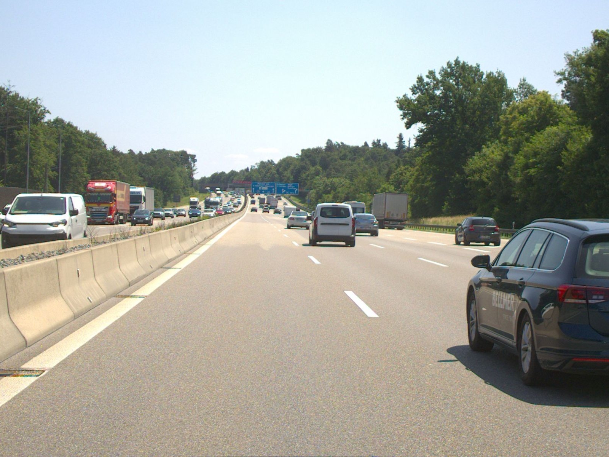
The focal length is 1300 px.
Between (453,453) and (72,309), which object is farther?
(72,309)

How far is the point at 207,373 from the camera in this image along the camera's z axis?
1206 centimetres

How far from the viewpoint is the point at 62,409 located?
9850 mm

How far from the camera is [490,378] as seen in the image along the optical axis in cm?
1205

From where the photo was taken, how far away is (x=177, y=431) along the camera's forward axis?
899 centimetres

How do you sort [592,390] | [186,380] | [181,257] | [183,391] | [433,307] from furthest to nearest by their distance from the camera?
[181,257]
[433,307]
[186,380]
[183,391]
[592,390]

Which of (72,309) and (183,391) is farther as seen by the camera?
(72,309)

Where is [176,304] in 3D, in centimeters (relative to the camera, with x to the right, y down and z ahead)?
(-200, 117, 2035)

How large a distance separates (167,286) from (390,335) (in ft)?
31.0

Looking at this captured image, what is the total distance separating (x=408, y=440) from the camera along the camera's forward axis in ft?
28.6

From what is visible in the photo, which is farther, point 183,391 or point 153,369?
point 153,369

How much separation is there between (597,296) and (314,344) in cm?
569

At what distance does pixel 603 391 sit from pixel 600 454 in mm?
826

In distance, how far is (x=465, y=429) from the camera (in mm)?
9110

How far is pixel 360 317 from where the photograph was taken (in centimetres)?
1846

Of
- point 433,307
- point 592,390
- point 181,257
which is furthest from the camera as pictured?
point 181,257

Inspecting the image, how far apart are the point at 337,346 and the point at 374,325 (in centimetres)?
273

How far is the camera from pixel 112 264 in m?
21.5

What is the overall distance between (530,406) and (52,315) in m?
6.76

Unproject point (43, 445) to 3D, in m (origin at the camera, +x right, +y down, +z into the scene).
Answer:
(-1.68, 1.38, 8.36)

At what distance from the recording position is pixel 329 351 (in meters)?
14.1

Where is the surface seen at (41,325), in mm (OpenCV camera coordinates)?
(-2882, 1061, 14269)

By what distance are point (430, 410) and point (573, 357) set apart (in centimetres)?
115
